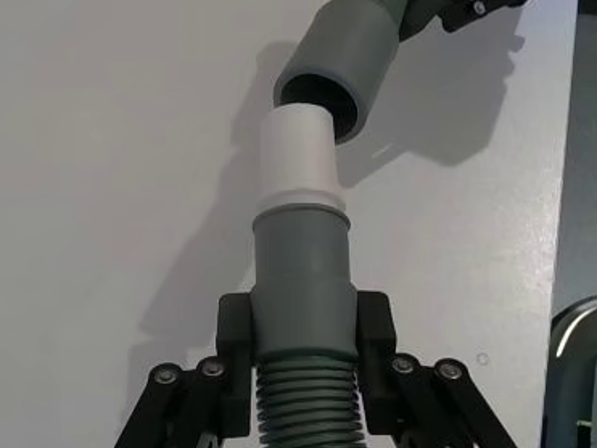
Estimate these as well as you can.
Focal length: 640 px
depth to the socket cuff at 345,47	8.2 inches
the surface at 304,89 or the surface at 356,161 farther away	the surface at 356,161
measured distance the surface at 393,306 to the socket cuff at 345,47	4.7 inches
depth reading for the surface at 172,128	12.0 inches
measured depth of the surface at 446,332	10.9 inches
